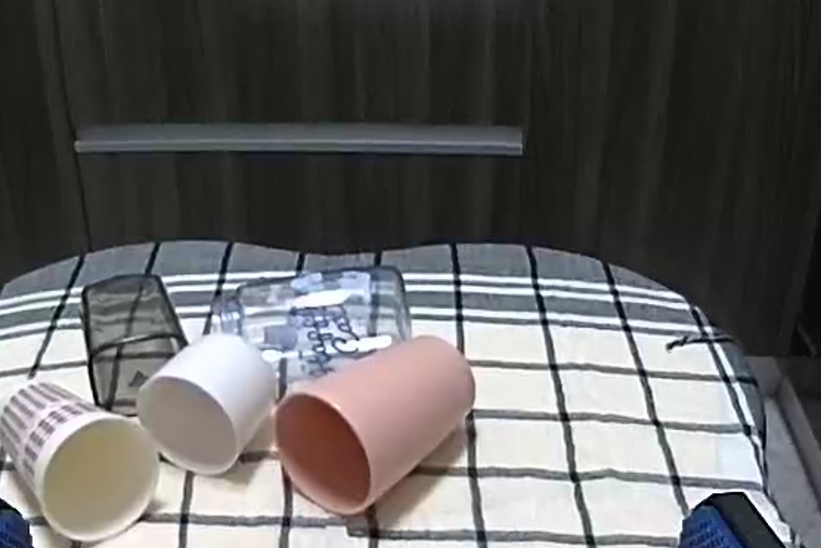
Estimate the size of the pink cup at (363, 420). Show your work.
Real span: about 12.0 cm
Edges: (292, 480), (452, 347)
Span in pixels = sqrt((452 - 292)^2 + (480 - 347)^2) = 208 px
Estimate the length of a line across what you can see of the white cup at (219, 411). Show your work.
Real span: about 6.3 cm
Edges: (170, 361), (249, 441)
Span in pixels = sqrt((249 - 170)^2 + (441 - 361)^2) = 112 px
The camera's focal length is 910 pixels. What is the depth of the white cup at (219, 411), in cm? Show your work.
Distance = focal length * real span / span in pixels = 910 * 6.3 / 112 = 51.2 cm
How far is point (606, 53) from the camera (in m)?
1.054
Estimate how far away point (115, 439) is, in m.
0.465
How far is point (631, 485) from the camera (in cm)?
49.7
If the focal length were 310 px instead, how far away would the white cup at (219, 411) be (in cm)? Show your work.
Distance = focal length * real span / span in pixels = 310 * 6.3 / 112 = 17.4 cm
